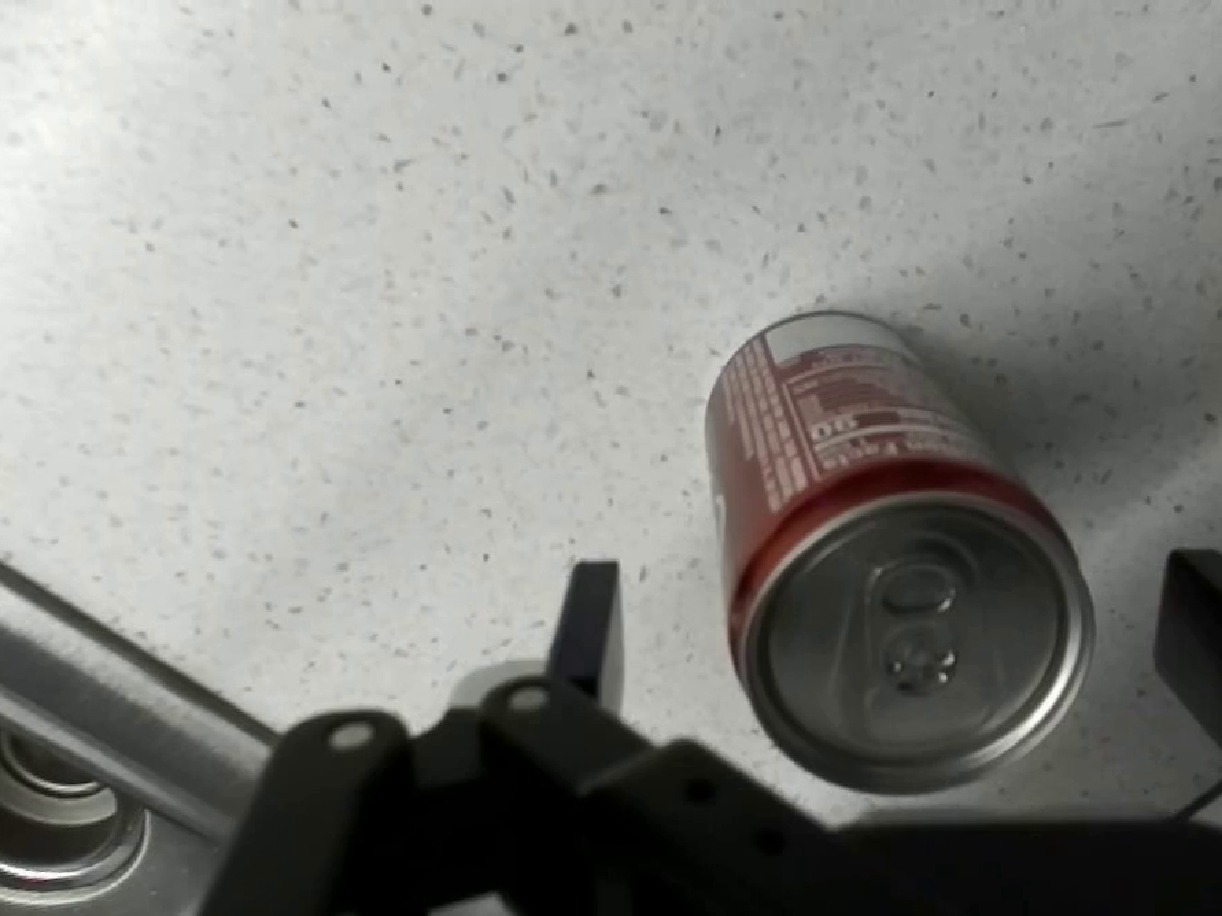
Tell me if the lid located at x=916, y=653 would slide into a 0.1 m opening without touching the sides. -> Yes
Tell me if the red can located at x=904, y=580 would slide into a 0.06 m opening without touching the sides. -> Yes
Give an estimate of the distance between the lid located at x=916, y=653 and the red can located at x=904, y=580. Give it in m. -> 0.012 m
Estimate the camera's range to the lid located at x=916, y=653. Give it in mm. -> 153 mm
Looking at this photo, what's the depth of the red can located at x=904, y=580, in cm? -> 14.9 cm
